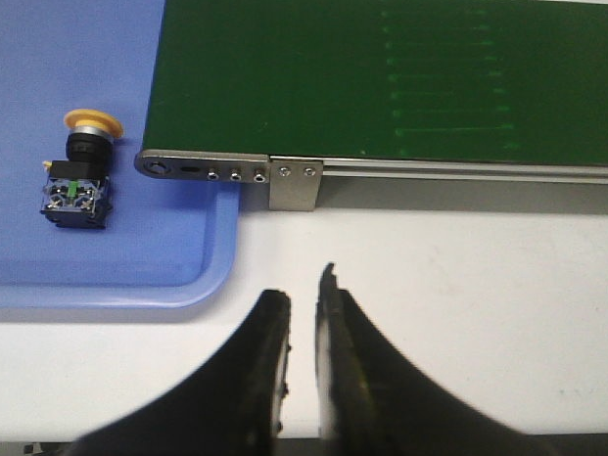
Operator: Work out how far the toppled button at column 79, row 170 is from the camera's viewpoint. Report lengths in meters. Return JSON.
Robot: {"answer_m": 0.322}
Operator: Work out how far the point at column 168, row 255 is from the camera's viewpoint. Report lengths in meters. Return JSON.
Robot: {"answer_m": 0.335}
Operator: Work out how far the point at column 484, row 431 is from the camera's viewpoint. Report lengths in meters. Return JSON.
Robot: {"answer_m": 0.062}
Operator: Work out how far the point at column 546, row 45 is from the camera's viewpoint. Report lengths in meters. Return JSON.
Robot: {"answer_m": 0.340}
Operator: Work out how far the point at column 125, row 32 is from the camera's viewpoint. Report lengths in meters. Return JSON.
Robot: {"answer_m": 0.405}
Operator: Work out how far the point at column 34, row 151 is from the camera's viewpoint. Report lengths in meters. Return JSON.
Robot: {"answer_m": 0.358}
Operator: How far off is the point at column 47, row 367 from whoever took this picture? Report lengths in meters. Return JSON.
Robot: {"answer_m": 0.302}
